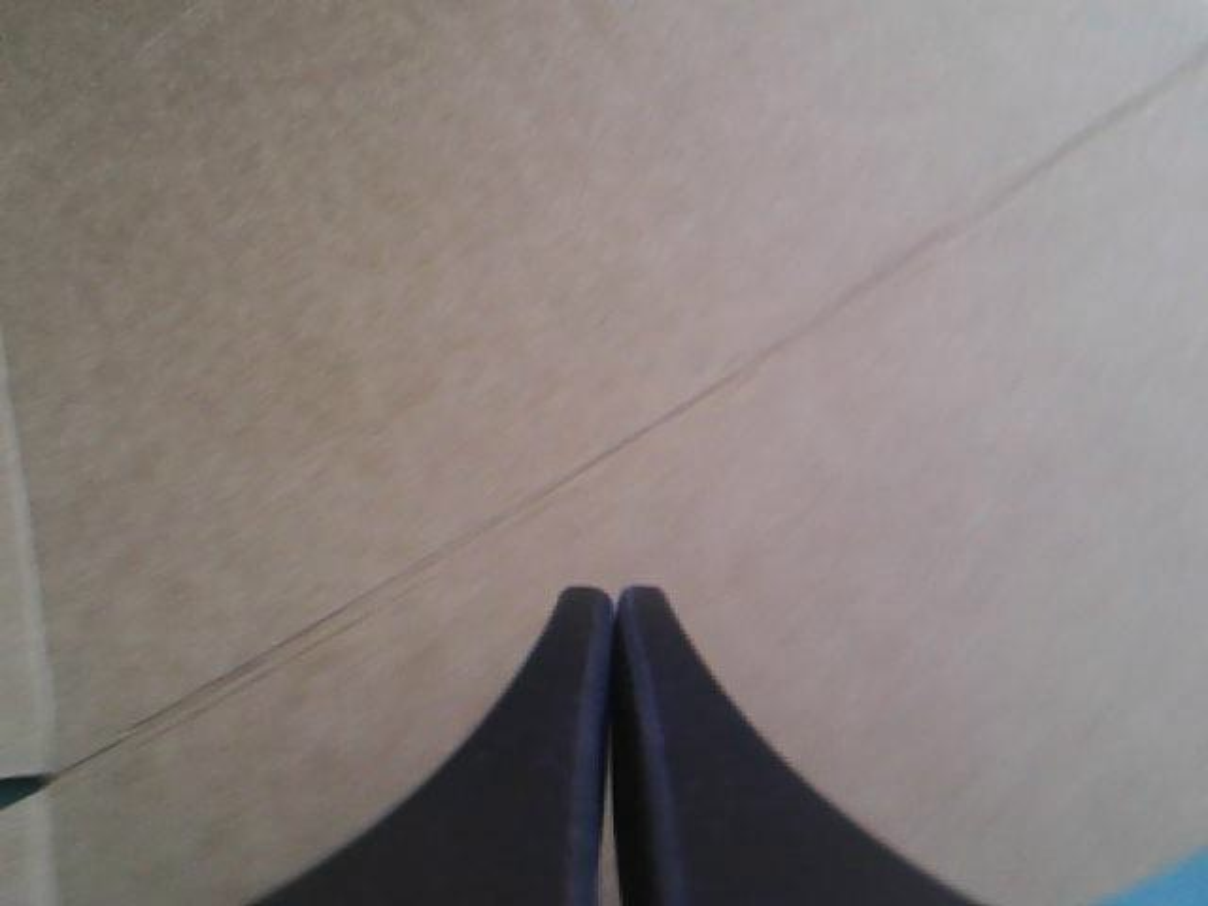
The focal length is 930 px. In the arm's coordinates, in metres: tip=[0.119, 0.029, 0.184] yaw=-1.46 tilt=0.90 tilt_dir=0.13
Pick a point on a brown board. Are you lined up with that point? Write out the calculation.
Brown board: at (565, 282)
Where the gripper would land if lowered vertically: (608, 796)
Gap right in the picture ≈ -0.016 m
Gap up in the picture ≈ 0.152 m
Picture right, in the arm's axes = (cos(yaw), sin(yaw)) = (cos(-1.46), sin(-1.46)) = (0.111, -0.994)
Picture up, in the arm's axes = (-sin(yaw), cos(yaw)) = (0.994, 0.111)
Move = gap right × picture right + gap up × picture up = -0.016 × (0.111, -0.994) + 0.152 × (0.994, 0.111) = (0.149, 0.033) m
Goal = tip + move = (0.119, 0.029) + (0.149, 0.033) = (0.268, 0.062) m
Distance to move = √(0.149² + 0.033²) = 0.153 m
Lined up (within 0.02 m)? 0.153 ≥ 0.02, so no
